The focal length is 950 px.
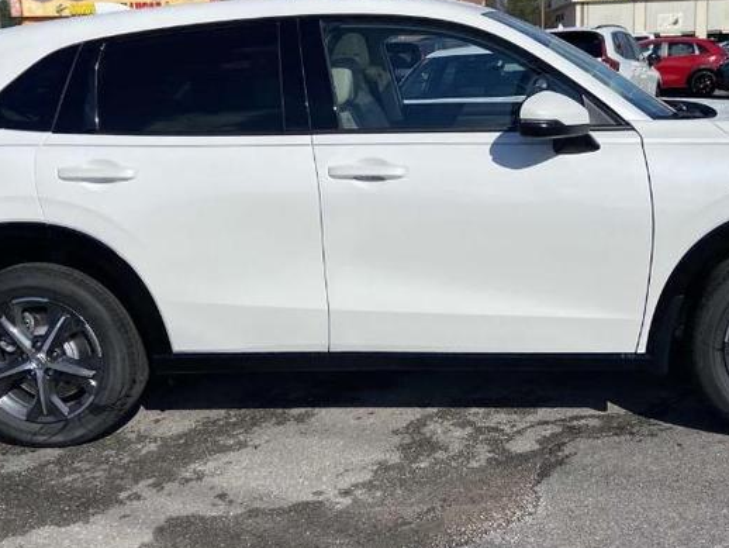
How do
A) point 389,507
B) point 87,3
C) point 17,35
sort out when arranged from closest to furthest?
point 389,507 → point 17,35 → point 87,3

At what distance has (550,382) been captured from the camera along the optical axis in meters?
4.72

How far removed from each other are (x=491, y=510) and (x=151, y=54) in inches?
91.5

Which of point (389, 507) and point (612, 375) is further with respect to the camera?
point (612, 375)

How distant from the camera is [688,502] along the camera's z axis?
3.41m

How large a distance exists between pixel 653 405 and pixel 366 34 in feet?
6.92

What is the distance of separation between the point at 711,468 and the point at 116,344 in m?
2.51

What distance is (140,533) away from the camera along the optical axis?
3.54 meters

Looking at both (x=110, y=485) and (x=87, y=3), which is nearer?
(x=110, y=485)

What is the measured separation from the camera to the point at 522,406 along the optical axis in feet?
14.6

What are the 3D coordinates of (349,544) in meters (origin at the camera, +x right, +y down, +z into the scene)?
(-0.05, 0.93, 3.33)

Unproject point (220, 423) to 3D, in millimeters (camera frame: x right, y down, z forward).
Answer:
(-667, 696, 4532)

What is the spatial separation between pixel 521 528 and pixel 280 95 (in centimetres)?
196

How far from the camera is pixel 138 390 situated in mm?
4258

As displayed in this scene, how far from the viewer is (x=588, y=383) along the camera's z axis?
15.3 feet

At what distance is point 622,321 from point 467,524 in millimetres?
1035

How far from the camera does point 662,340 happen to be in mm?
3781

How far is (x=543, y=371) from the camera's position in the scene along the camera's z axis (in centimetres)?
391

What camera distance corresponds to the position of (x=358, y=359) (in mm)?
4008

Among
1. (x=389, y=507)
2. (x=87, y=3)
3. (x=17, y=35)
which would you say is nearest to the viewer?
(x=389, y=507)

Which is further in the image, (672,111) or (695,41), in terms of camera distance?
(695,41)

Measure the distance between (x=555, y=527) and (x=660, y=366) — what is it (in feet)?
2.98

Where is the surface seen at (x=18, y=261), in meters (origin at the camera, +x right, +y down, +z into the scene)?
(-1.48, -0.06, 4.23)
